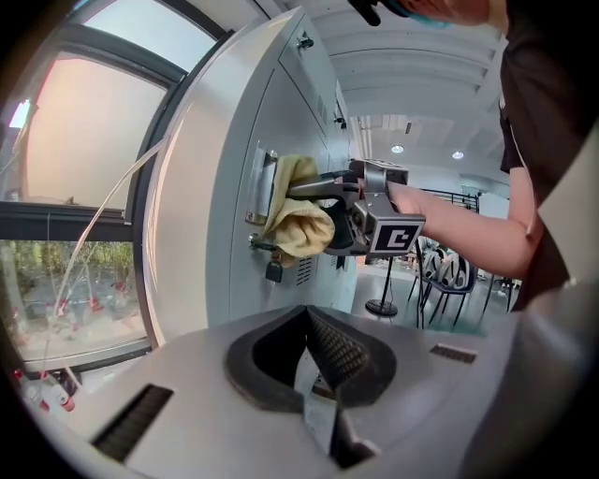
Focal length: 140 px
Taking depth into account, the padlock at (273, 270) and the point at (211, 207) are 0.1m apart.
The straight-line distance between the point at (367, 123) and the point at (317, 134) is 4.8m.
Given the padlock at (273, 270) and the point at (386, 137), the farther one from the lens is the point at (386, 137).
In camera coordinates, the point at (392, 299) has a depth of 1.8m.
